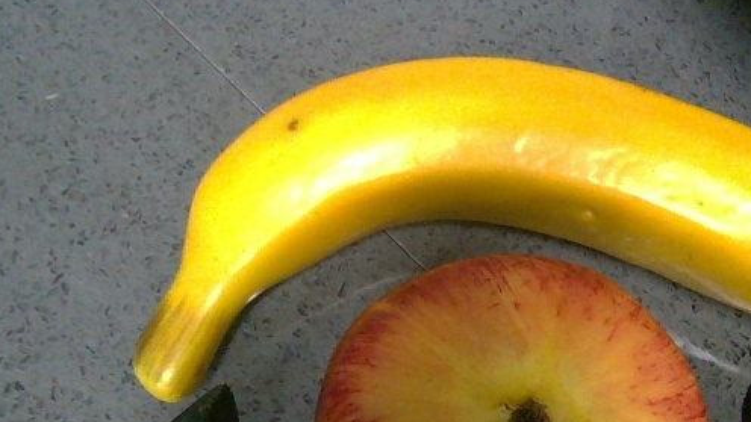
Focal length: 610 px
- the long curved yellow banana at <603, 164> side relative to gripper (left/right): right
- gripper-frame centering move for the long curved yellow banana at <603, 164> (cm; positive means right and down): (3.1, -2.2)
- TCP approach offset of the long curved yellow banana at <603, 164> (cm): 5.1
